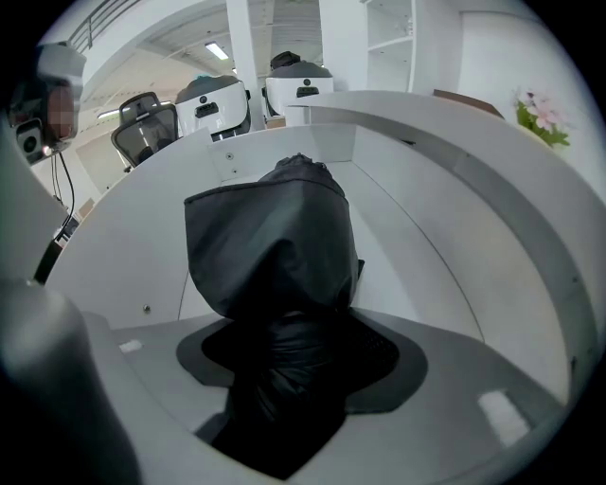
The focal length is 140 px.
[request] Is the spot at pixel [182, 299] more remote from the camera than the spot at pixel [335, 136]?
[reply] no
[request] Is the spot at pixel [430, 270] more remote from the camera than the spot at pixel [311, 210]?
[reply] yes
[request] Is the spot at pixel [212, 175] more remote from the camera than the spot at pixel [291, 319]?
[reply] yes
[request] Based on this photo, what's the distance between the spot at pixel [182, 299] and the spot at pixel [335, 136]?
[reply] 347 mm
